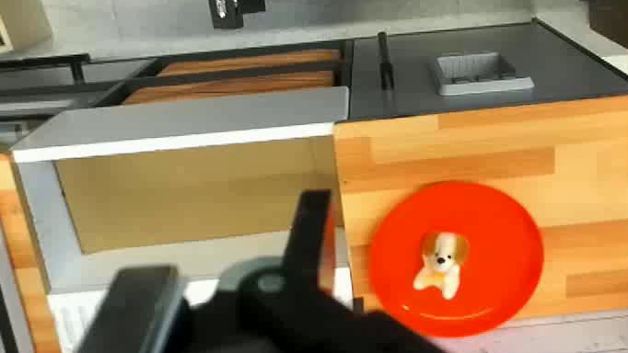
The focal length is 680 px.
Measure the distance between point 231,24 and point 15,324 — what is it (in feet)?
1.54

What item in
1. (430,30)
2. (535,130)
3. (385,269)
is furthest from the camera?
(430,30)

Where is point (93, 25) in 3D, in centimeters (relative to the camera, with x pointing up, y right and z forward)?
(26.9, -38.4, 124.2)

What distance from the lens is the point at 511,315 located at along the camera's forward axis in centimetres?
68.6

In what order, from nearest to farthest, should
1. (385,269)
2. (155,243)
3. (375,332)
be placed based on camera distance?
1. (375,332)
2. (385,269)
3. (155,243)

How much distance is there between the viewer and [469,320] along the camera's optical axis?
707 millimetres

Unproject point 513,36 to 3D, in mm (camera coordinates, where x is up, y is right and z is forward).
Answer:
(217, 307, 1003)

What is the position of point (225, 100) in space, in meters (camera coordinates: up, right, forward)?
(0.089, -0.101, 0.799)

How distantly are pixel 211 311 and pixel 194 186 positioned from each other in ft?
2.34

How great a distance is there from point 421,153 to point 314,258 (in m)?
0.55

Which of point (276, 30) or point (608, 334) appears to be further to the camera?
point (276, 30)

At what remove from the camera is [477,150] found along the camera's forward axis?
65.1 cm

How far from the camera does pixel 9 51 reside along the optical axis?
1166 mm

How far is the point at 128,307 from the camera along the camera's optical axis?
109 millimetres

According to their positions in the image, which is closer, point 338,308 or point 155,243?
point 338,308

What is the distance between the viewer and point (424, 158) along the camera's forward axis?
662mm

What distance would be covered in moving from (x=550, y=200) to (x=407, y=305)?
18.7 cm

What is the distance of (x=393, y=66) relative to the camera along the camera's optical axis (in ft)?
2.89

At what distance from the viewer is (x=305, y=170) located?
2.631 ft

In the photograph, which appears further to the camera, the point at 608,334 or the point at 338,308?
the point at 608,334

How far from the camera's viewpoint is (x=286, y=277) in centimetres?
11.7

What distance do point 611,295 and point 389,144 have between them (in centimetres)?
29.0

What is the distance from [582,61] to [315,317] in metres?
0.79
